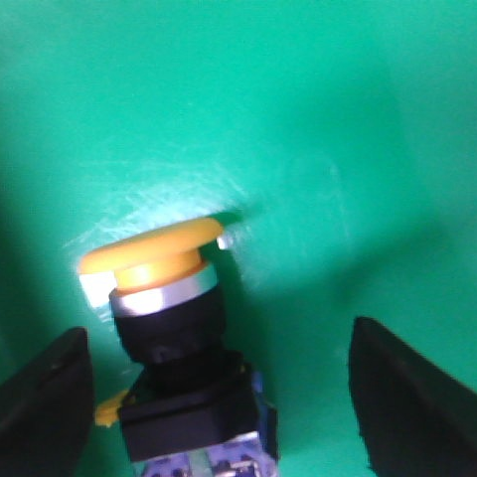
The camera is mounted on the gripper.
Q: Robot self-check: advance 1 in in gripper direction; still short of the bright green bin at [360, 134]?
A: Yes
Q: Alignment to the bright green bin, two components please: lateral and vertical. No need to be exact.
A: Right: 2 in; up: 2 in
